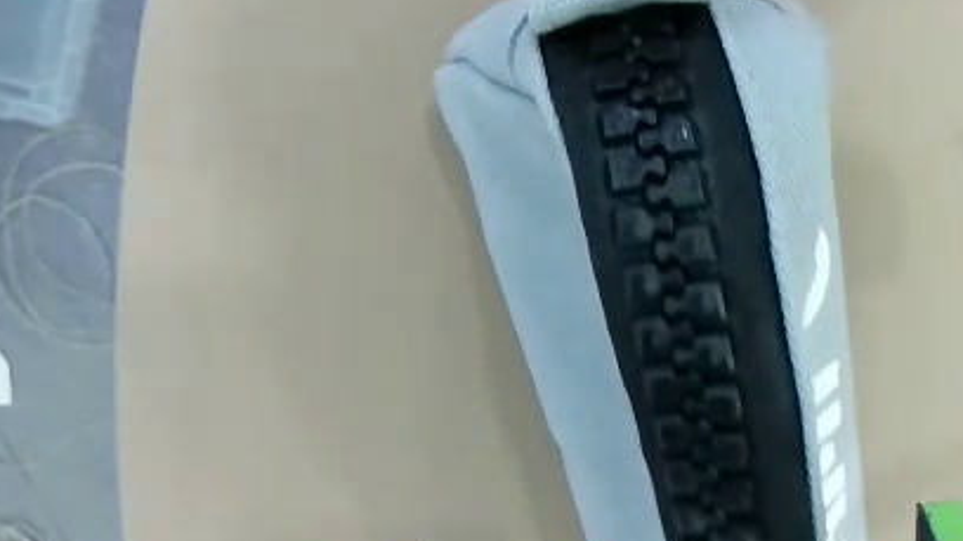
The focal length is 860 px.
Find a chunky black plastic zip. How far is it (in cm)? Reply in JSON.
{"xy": [640, 79], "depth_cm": 11.7}
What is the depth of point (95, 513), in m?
1.32
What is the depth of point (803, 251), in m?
0.12
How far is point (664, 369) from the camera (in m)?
0.12
